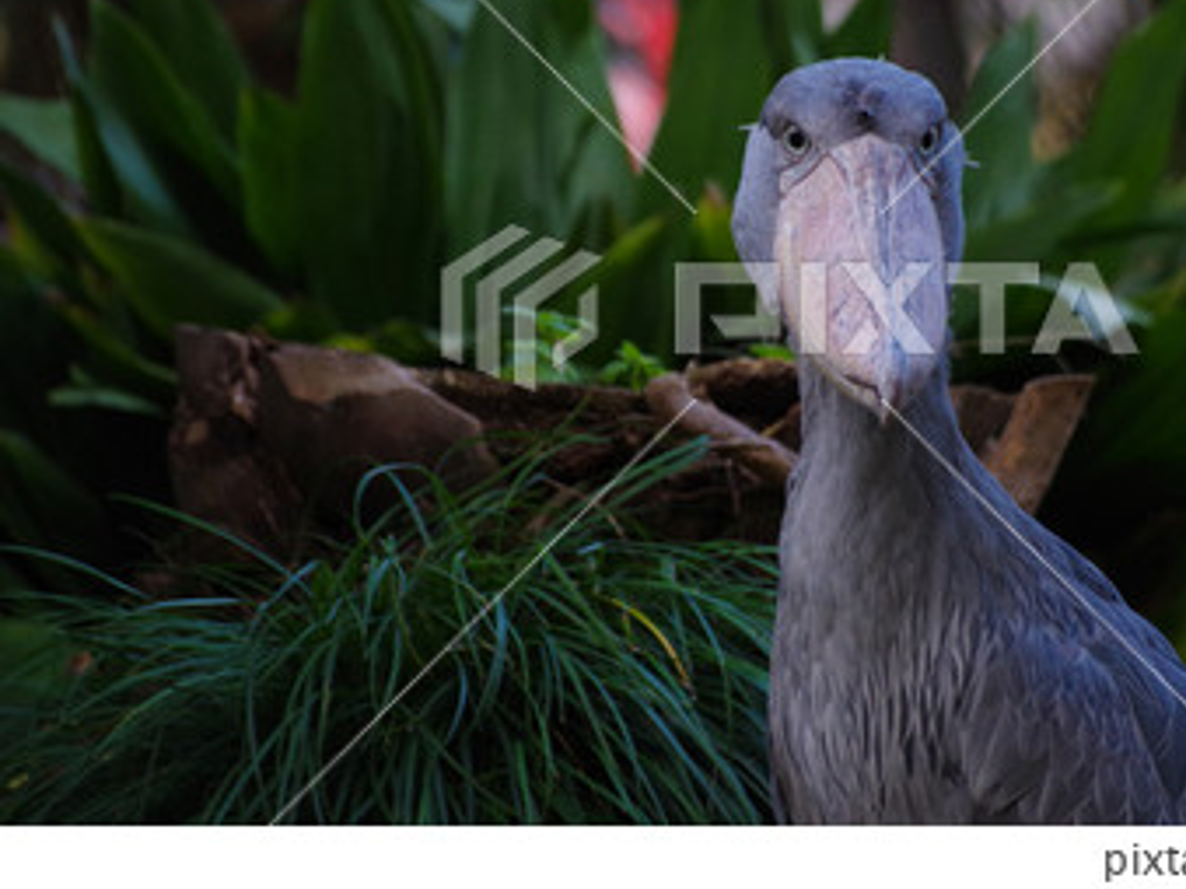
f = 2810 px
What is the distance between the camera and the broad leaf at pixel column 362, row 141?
around 285.1 cm
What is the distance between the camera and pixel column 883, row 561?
around 192.9 cm
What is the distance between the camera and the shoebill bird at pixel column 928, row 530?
around 193.7 cm
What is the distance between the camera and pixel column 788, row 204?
around 183.5 cm
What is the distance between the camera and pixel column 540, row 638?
around 225.8 cm
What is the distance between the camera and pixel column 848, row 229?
around 179.1 cm
